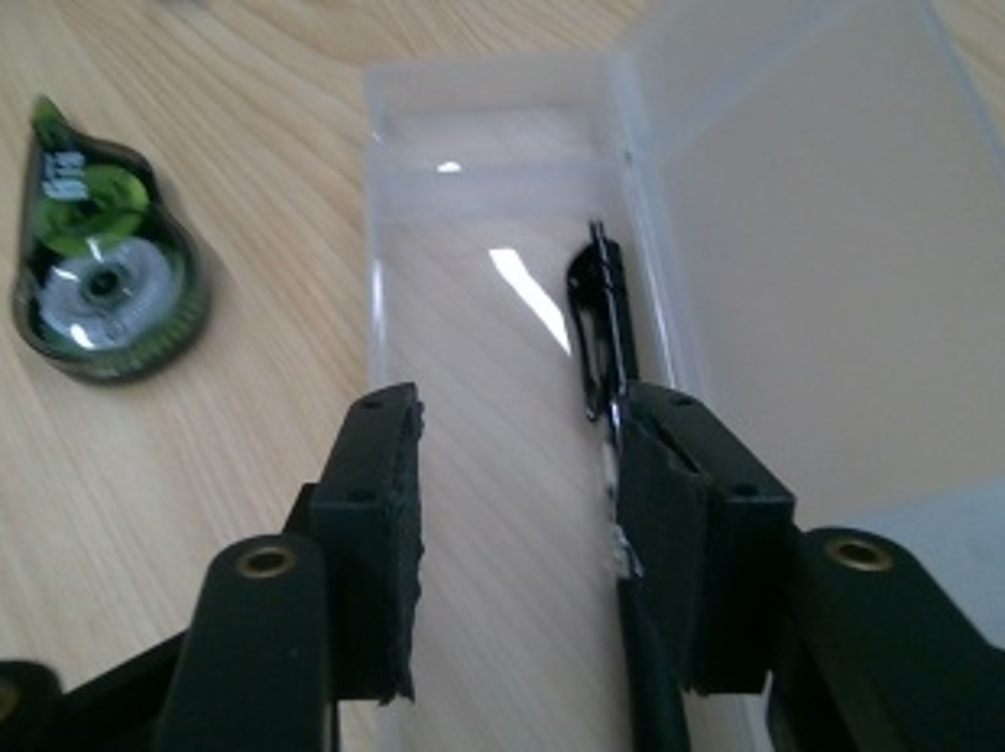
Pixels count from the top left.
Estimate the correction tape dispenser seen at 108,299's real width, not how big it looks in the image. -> Something like 4.7 centimetres.
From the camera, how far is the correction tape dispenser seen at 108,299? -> That's 18.1 centimetres.
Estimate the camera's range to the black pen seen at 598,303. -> About 18.7 centimetres.
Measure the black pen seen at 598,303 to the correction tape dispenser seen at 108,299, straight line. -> Close to 12.7 centimetres.
